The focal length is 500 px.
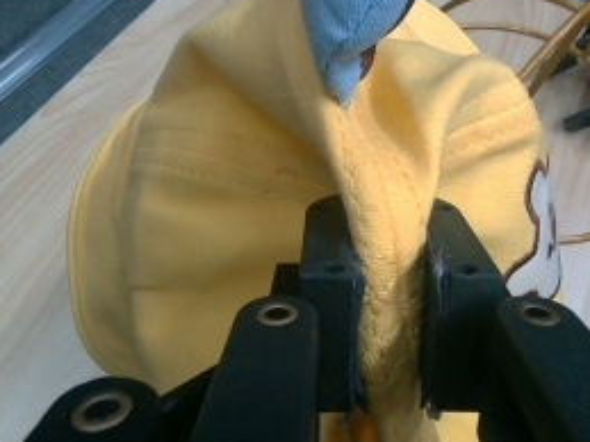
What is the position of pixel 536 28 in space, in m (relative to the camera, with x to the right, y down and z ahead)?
(0.293, -0.234, 0.576)

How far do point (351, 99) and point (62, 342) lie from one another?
36.4 cm

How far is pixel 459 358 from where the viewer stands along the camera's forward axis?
0.080m

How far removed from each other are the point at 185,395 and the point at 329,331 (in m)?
0.024

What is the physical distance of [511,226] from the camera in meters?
0.134

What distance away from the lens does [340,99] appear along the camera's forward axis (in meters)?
0.092

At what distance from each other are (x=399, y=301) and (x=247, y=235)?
0.211 ft

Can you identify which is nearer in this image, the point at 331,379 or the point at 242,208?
the point at 331,379

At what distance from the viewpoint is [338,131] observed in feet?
0.301

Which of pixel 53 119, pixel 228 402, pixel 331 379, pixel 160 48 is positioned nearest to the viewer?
pixel 228 402

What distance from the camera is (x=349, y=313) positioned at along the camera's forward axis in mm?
80

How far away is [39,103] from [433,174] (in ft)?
4.504

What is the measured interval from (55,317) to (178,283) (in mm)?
289

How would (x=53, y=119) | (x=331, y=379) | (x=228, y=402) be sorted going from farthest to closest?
(x=53, y=119) > (x=331, y=379) > (x=228, y=402)

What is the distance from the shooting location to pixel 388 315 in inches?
3.42

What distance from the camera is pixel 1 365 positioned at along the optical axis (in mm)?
379

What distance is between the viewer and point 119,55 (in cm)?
52.0

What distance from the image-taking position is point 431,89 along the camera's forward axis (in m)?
0.108

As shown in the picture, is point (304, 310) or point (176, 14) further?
point (176, 14)

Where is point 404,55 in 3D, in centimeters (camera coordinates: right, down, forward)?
(2.9, -4.3, 12.7)

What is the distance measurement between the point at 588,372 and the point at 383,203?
44 millimetres

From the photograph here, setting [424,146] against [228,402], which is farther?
[424,146]

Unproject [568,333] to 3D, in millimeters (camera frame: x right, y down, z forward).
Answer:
(38, 16, 65)
